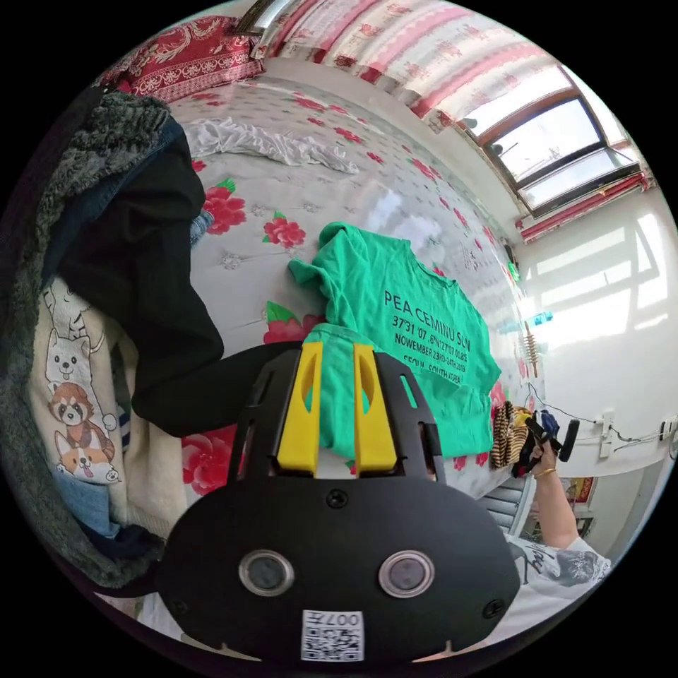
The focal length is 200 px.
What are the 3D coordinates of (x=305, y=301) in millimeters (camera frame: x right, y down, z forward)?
(-61, -74, 329)

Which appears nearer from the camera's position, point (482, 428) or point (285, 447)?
point (285, 447)

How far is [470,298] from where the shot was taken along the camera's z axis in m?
0.657

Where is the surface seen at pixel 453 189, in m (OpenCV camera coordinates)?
(0.816, -1.132, 1.046)

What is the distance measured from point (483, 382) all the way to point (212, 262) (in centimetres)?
78.3

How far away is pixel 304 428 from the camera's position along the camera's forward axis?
0.072 metres

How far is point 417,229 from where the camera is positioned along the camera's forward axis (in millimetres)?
579

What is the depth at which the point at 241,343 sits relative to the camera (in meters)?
0.266

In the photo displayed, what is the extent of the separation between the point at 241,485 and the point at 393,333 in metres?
0.376

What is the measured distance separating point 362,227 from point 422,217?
366 mm

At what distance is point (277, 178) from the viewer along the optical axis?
359mm

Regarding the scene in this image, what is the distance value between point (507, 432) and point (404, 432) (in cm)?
82.1

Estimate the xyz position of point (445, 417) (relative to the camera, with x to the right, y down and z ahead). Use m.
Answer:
(0.253, 0.174, 0.424)

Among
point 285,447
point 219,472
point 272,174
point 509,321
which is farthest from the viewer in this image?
point 509,321

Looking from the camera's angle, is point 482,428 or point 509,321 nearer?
point 482,428

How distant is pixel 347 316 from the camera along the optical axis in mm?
314

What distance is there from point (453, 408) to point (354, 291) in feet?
1.247

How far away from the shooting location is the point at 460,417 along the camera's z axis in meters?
0.462

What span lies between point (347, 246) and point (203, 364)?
31.2 cm

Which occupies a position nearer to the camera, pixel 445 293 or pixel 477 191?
pixel 445 293

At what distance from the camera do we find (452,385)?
439mm

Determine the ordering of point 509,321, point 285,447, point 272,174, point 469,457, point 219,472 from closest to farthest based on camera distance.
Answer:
point 285,447, point 219,472, point 272,174, point 469,457, point 509,321

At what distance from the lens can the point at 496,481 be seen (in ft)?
1.815
